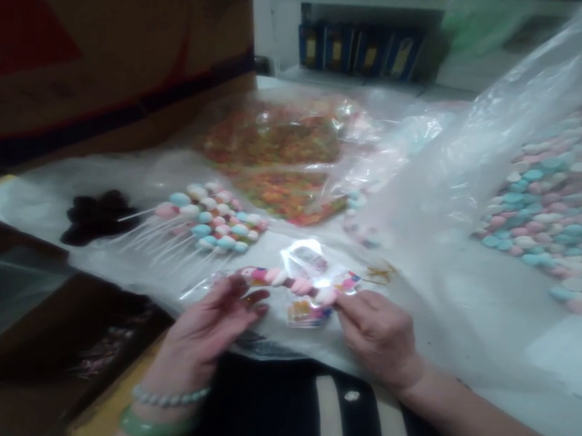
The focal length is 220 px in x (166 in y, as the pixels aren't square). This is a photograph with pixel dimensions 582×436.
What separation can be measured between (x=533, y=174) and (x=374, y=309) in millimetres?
439

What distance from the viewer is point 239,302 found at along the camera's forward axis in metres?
0.306

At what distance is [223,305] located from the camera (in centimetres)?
27.9

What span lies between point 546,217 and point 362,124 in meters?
0.447

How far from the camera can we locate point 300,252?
39.9 cm

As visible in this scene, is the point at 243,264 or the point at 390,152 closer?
the point at 243,264

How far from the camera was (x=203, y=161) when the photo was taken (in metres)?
0.551

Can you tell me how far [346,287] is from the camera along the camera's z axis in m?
0.343

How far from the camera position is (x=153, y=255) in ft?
1.247

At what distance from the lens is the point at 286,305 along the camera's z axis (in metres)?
0.339

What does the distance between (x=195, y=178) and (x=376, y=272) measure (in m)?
0.446

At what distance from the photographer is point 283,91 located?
78.2 cm

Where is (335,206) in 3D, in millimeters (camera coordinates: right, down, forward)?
(93, -31, 447)

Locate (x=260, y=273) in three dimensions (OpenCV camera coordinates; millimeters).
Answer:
(-38, 93, 273)

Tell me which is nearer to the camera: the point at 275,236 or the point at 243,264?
the point at 243,264

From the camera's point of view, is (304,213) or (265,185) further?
(265,185)

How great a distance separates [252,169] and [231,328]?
17.60 inches

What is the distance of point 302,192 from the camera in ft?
1.565

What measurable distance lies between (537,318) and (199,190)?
622 mm

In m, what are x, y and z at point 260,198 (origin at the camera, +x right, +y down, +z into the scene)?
(-0.063, -0.053, 0.479)

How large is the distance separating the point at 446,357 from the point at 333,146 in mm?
590
